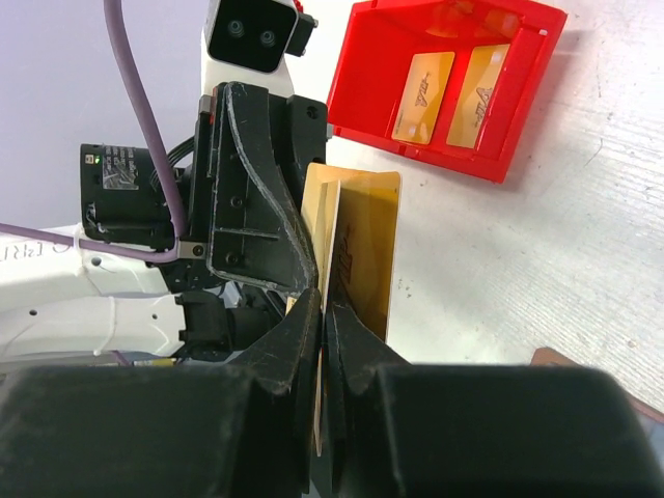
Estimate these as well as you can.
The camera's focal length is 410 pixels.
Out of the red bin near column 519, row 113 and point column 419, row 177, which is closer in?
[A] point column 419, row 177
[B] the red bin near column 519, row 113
[B]

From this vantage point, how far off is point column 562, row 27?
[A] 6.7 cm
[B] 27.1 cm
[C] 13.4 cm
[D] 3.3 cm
[B]

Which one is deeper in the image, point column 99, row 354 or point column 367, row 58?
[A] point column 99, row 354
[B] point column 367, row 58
[A]

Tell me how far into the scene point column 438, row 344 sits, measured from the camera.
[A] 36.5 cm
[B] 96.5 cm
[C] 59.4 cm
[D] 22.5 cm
[A]

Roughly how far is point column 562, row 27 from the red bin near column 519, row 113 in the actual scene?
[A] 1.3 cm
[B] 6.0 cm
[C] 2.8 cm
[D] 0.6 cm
[B]

